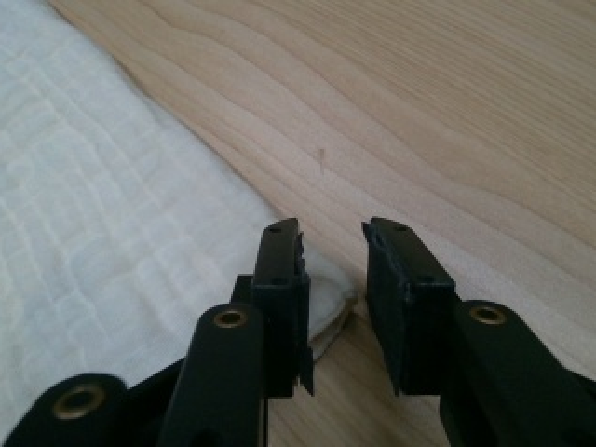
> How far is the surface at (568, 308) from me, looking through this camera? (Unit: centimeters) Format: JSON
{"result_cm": 10.7}
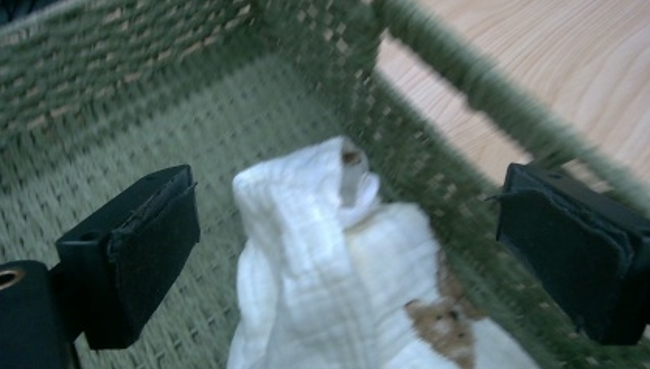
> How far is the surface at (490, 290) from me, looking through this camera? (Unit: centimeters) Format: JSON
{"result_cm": 18.7}
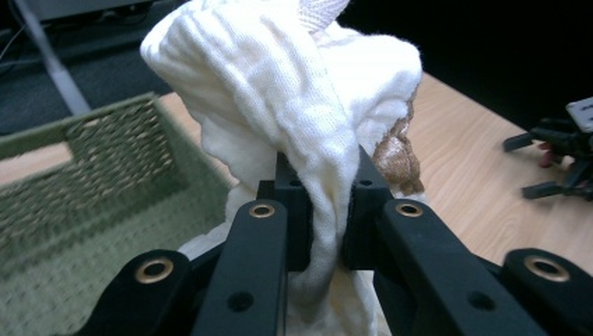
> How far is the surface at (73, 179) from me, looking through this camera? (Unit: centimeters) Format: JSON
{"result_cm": 30.6}
